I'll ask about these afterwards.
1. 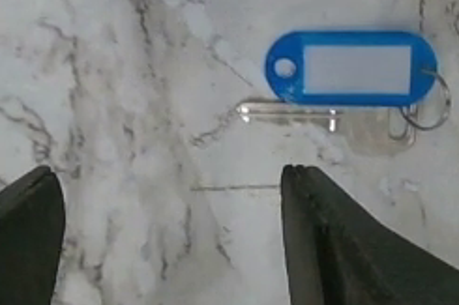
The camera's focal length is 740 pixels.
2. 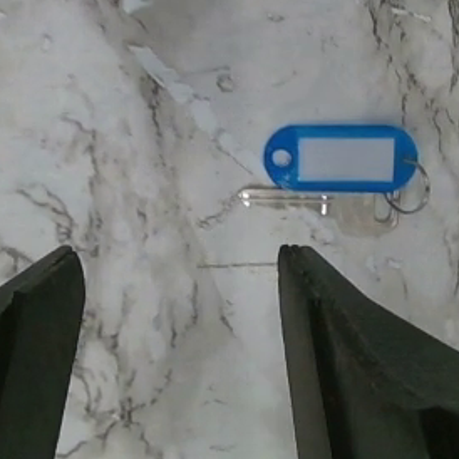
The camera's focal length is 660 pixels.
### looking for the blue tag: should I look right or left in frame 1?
right

